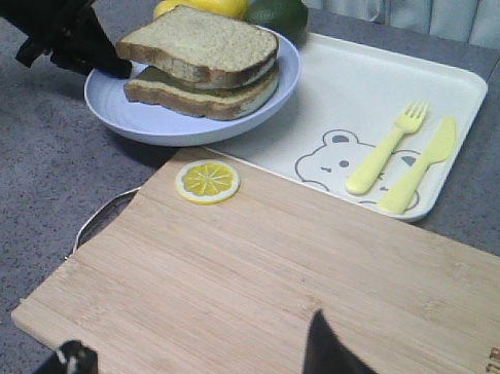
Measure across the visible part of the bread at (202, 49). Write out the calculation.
True span ~ 14.8 cm
Opposite edges: (134, 30), (270, 68)
Apparent span = sqrt((270 - 134)**2 + (68 - 30)**2) = 141 px
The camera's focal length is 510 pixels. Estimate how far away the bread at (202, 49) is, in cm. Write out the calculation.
Distance from the camera = focal length * true span / apparent span = 510 * 14.8 / 141 = 53.5 cm
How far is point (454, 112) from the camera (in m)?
0.538
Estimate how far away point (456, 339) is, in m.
0.345
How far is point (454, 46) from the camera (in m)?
0.637
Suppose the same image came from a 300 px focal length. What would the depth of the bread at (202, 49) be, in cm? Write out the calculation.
Distance from the camera = focal length * true span / apparent span = 300 * 14.8 / 141 = 31.5 cm
